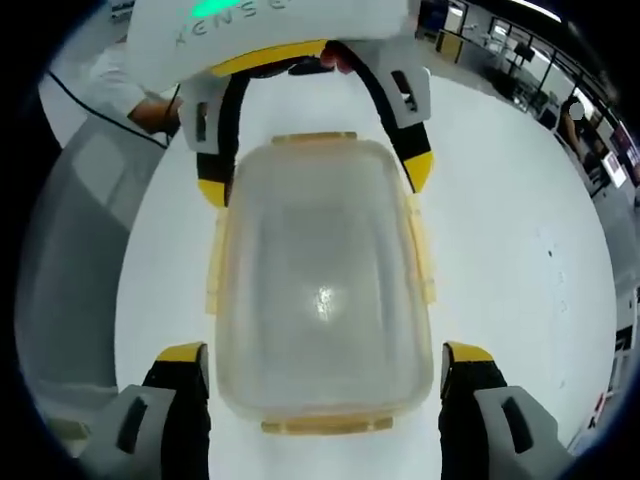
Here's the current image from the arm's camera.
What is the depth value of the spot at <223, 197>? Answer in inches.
5.5 inches

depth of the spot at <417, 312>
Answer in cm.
15.9 centimetres

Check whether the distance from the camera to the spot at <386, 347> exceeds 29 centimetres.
No

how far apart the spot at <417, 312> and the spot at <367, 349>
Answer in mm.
52 millimetres

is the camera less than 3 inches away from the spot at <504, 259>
No

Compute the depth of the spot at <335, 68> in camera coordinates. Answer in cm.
33.2 centimetres

